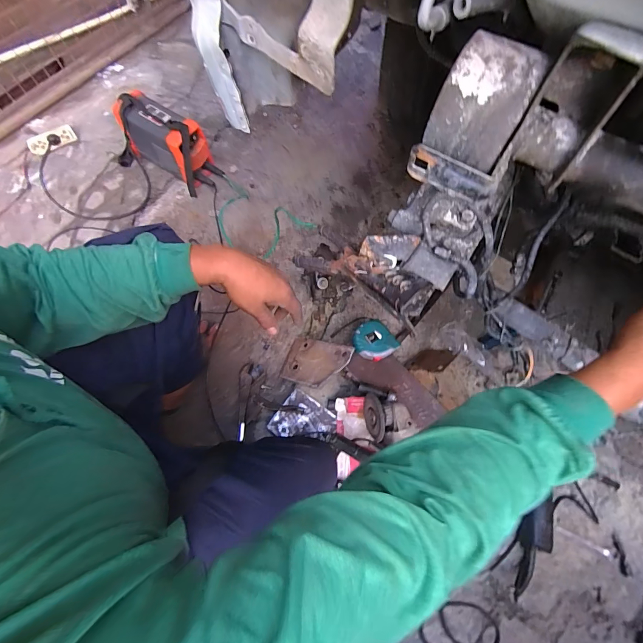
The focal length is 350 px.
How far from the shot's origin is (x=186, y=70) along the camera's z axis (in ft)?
4.404

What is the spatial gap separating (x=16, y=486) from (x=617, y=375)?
43.5 cm

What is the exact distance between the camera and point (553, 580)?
2.490 feet

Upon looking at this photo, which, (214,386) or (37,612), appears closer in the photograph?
(37,612)

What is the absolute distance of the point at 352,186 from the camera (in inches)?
45.16

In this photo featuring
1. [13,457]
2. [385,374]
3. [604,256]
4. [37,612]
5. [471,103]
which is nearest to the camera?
[37,612]

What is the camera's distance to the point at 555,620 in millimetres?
757

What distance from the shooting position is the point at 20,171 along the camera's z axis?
117.0 cm

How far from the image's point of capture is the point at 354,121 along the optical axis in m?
1.282

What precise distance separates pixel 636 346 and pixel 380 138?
1159 mm

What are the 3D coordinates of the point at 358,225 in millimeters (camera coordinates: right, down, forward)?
(109, -284, 1044)

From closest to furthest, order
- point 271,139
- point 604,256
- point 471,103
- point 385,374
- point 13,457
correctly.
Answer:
point 13,457
point 471,103
point 385,374
point 604,256
point 271,139

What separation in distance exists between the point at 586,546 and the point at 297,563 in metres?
0.901

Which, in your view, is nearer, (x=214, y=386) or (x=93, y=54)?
(x=214, y=386)

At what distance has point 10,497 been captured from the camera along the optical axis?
18.6 centimetres

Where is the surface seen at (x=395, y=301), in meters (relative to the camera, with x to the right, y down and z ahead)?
(0.091, -0.024, 0.432)

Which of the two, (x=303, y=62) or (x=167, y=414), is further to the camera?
(x=167, y=414)

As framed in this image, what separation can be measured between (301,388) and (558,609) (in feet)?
2.409

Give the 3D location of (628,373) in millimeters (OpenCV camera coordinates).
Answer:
(260, 44, 299)

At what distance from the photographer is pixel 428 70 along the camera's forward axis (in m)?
0.944

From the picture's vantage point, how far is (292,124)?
4.088 feet

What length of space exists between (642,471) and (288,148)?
1.359m

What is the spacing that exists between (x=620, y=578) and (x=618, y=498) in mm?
164
